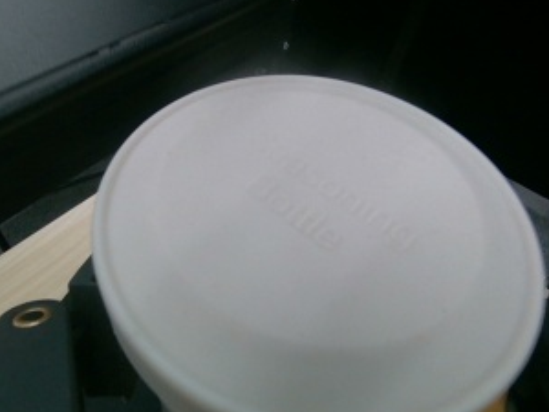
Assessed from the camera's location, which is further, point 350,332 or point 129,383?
point 129,383

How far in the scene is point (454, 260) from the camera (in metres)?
0.07

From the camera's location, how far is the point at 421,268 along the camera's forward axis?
7.1 cm

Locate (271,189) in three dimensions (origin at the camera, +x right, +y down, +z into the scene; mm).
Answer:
(-1, -3, 78)

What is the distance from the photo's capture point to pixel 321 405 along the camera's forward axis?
5.5cm

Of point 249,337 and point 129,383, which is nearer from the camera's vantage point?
point 249,337

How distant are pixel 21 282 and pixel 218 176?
40.1 centimetres

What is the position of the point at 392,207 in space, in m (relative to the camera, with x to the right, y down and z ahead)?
(0.022, 0.000, 0.078)

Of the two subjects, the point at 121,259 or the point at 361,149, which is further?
the point at 361,149

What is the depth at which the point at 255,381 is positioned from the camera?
0.183ft

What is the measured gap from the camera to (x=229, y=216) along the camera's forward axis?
0.07 m

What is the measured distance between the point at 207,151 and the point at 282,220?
0.02 metres

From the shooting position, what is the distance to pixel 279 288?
0.215 ft

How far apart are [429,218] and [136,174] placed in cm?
5.7

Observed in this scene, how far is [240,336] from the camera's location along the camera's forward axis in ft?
0.20

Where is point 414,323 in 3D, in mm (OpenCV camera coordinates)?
(22, 19, 65)

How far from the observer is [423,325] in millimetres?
65

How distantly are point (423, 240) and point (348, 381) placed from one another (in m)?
0.03

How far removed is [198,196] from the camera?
75 mm

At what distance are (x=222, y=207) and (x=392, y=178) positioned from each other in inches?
1.38
